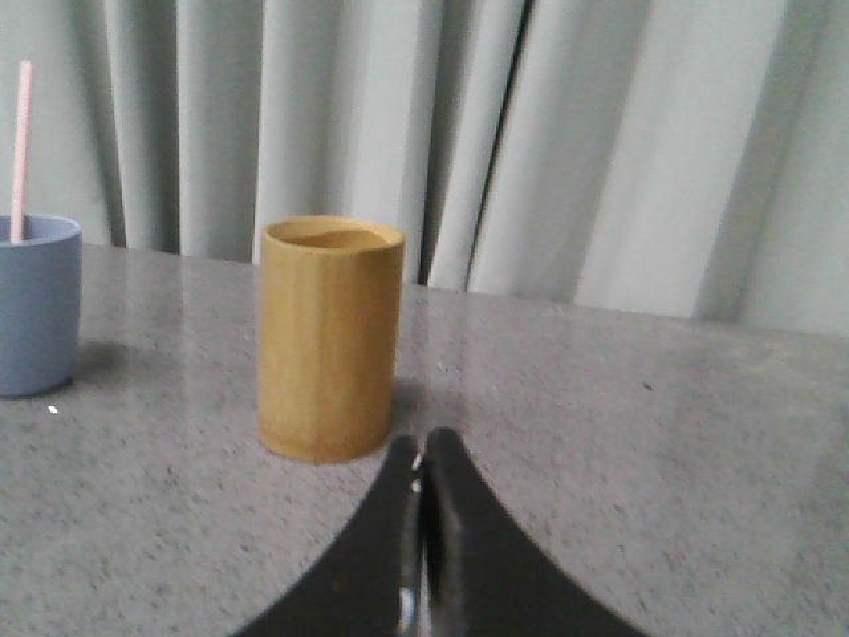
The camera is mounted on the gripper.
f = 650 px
(1) In the camera image, which way does the gripper travel when it goes straight from the blue cup over to the yellow-brown bamboo cylinder @ [332, 268]: right or left?
Solution: right
(2) Were the yellow-brown bamboo cylinder @ [332, 268] and the blue cup swapped, would the camera then see the blue cup to the right or left of the yellow-brown bamboo cylinder @ [332, 268]?
Solution: right
